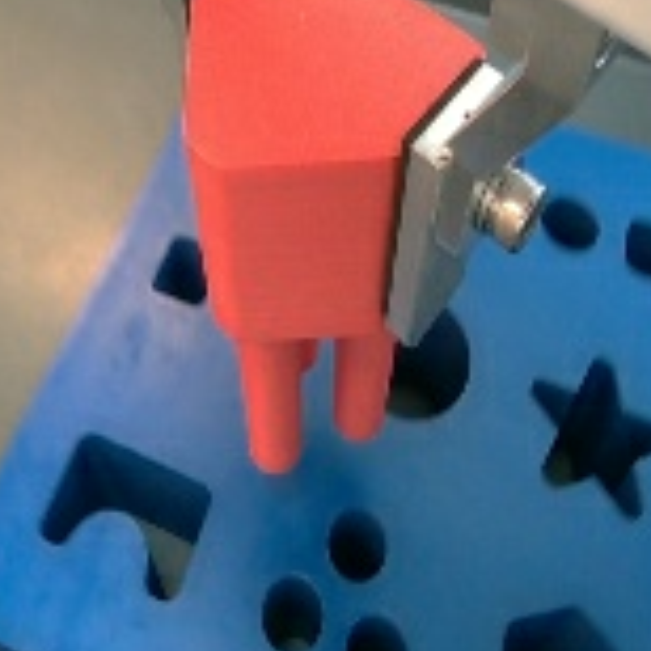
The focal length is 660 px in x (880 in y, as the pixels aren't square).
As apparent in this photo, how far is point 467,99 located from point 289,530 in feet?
0.425

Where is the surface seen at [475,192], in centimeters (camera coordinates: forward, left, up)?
(11.1, -2.5, 1.7)

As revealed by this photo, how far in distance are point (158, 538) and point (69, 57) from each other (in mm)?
245

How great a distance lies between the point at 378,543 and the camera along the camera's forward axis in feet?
0.705

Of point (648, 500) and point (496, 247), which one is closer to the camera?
point (648, 500)

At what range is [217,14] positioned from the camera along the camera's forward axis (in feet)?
0.408

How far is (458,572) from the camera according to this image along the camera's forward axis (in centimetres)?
20.5

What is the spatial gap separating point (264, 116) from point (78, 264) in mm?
233

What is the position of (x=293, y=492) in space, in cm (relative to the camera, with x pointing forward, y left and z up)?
(21.4, 1.1, -4.1)

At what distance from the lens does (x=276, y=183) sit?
0.110 metres

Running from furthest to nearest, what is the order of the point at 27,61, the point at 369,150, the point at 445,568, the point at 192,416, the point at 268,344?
the point at 27,61 → the point at 192,416 → the point at 445,568 → the point at 268,344 → the point at 369,150

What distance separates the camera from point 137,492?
24.0 cm

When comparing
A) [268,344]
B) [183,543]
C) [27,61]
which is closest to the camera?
[268,344]

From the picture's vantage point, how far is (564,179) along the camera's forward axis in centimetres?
28.0

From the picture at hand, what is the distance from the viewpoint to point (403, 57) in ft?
0.386

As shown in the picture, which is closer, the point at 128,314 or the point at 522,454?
the point at 522,454

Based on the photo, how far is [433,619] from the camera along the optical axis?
19.8cm

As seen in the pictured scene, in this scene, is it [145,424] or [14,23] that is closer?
[145,424]

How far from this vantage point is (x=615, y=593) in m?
0.203

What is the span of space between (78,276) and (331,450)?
0.161m

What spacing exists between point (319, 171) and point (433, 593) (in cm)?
12.7

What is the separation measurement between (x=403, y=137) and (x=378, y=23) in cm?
2.3

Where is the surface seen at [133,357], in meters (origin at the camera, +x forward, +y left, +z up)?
(0.235, 0.070, -0.009)
